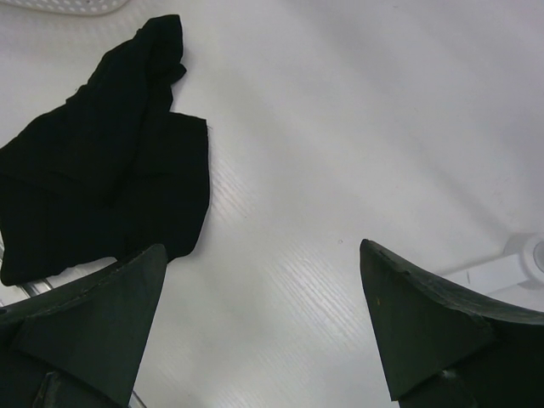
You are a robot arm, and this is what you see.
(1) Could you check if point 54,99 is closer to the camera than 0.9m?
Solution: Yes
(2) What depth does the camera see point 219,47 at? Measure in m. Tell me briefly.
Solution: 0.383m from the camera.
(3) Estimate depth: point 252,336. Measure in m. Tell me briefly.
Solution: It's roughly 0.319m from the lens.
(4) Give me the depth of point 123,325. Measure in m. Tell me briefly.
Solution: 0.107m or so.
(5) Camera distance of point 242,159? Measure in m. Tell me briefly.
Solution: Somewhere near 0.356m.
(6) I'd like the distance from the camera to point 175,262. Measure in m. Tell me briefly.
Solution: Looks like 0.327m.
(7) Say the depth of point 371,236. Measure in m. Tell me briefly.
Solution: Maybe 0.350m.
